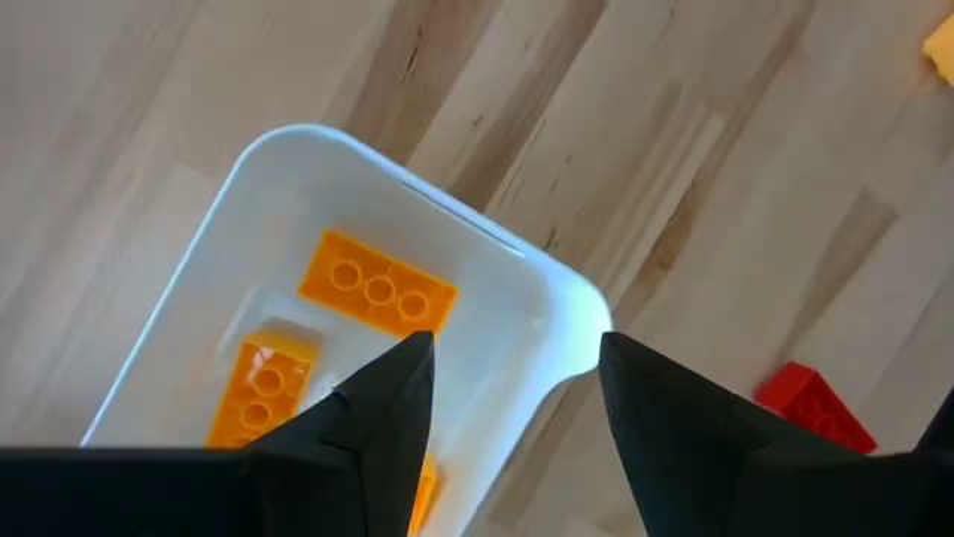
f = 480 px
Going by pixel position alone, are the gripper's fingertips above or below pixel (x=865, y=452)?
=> above
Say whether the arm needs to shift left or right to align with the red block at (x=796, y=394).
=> right
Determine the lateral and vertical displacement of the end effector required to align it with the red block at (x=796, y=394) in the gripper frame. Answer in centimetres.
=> 16.3 right, 9.7 down
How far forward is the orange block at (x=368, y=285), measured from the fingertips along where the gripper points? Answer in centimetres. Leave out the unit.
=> 10.1
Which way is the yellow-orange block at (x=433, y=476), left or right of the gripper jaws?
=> left
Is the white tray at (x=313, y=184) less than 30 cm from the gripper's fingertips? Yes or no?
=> yes
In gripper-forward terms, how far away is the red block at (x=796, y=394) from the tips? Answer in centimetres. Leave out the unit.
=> 12.9
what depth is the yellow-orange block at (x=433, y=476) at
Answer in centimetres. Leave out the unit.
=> 24.6
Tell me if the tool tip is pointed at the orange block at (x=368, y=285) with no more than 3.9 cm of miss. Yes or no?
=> no
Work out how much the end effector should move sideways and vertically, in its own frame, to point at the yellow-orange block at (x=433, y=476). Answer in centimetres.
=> 3.5 left, 12.6 down
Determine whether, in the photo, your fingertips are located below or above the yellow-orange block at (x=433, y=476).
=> above
